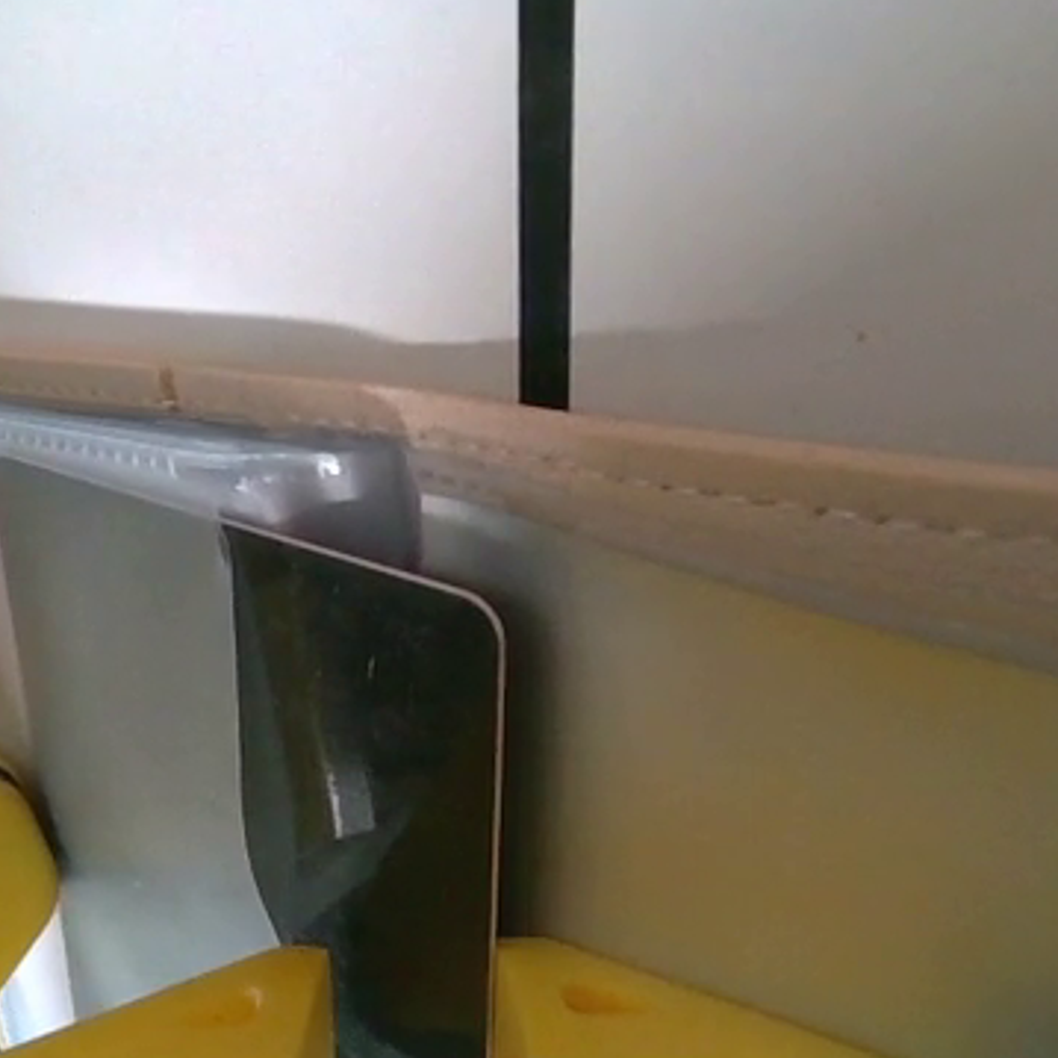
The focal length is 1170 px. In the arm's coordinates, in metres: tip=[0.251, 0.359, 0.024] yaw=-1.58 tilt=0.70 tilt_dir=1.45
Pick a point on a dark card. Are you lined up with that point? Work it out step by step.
Dark card: at (387, 797)
Going straight down, the gripper lands at: (412, 1000)
Error right in the picture ~ -0.002 m
Error up in the picture ~ 0.018 m
Picture right, in the arm's axes = (cos(yaw), sin(yaw)) = (cos(-1.58), sin(-1.58)) = (-0.009, -1.000)
Picture up, in the arm's axes = (-sin(yaw), cos(yaw)) = (1.000, -0.009)
Move = error right * picture right + error up * picture up = -0.002 * (-0.009, -1.000) + 0.018 * (1.000, -0.009) = (0.018, 0.002) m
Target = tip + move = (0.251, 0.359) + (0.018, 0.002) = (0.269, 0.361) m
Distance to move = sqrt(0.018**2 + 0.002**2) = 0.018 m
Lined up (within 0.02 m)? 0.018 < 0.02, so yes
